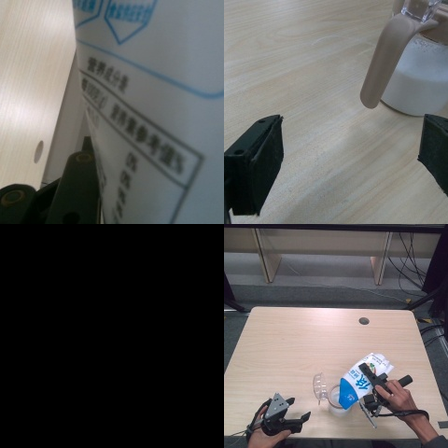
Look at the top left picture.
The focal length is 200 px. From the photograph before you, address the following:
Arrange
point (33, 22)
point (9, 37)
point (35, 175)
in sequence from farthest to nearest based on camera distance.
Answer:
point (35, 175), point (33, 22), point (9, 37)

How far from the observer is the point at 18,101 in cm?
28.8

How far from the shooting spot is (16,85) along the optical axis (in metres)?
0.27

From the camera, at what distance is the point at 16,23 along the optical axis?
24.4 centimetres

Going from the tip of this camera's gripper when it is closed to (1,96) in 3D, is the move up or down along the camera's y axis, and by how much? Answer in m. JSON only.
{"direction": "up", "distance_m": 0.025}

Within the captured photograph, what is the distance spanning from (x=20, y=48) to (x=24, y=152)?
179 mm

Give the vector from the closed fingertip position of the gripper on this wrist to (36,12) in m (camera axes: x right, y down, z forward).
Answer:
(-0.117, -0.151, 0.178)

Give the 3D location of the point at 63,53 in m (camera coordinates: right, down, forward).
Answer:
(-0.110, -0.133, 0.460)

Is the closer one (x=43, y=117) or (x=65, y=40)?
(x=43, y=117)

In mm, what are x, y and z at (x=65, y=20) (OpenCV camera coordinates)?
(-99, -194, 429)

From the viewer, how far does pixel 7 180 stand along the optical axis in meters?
0.30

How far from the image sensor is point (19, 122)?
0.30 m

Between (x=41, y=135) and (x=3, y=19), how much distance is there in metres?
0.26

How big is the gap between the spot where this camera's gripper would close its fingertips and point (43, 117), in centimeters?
33.4

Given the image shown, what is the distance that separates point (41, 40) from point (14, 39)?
0.287 ft

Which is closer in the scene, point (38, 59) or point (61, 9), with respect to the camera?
point (38, 59)

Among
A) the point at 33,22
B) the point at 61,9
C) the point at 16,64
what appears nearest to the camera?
the point at 16,64

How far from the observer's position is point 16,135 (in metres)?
0.30

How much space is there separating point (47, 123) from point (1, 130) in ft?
0.61

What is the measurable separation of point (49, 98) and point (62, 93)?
93 millimetres

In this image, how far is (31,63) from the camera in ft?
1.00

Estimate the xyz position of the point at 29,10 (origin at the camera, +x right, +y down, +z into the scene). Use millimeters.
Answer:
(-111, -137, 269)

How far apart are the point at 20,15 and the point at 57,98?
0.813 ft

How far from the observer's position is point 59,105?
1.673ft

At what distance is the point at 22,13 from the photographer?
10.01 inches

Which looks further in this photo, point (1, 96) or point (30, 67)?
point (30, 67)
